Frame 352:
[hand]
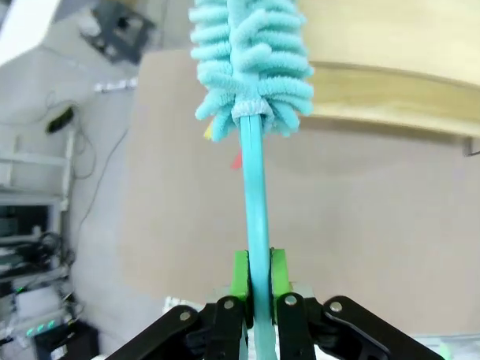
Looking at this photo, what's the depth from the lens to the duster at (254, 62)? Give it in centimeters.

12 centimetres

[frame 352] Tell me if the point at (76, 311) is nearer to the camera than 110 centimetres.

No

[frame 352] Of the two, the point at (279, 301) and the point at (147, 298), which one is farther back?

The point at (147, 298)

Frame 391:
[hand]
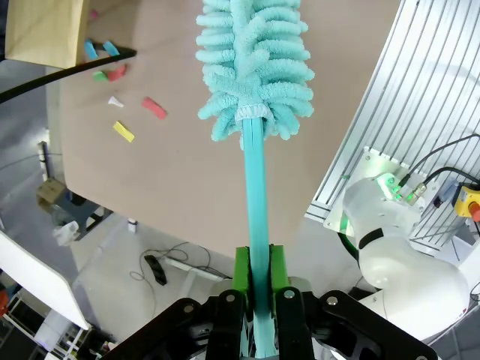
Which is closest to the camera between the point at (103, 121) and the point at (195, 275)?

The point at (103, 121)

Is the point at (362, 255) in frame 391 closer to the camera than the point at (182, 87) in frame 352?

Yes

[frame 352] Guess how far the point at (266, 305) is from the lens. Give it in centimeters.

12 centimetres

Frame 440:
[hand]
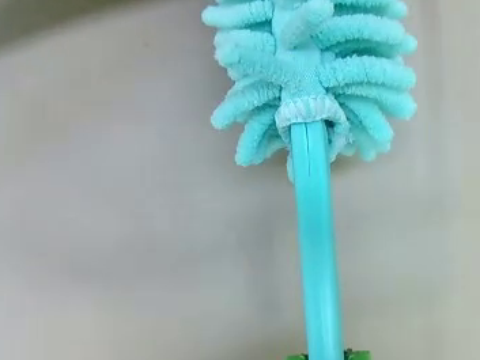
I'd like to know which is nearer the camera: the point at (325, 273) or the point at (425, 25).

The point at (325, 273)

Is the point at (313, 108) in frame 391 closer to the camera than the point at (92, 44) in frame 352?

Yes

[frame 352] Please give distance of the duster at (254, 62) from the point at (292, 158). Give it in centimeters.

46 centimetres

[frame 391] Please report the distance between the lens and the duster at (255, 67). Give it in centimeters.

12 centimetres

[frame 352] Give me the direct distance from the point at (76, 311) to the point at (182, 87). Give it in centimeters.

202 centimetres

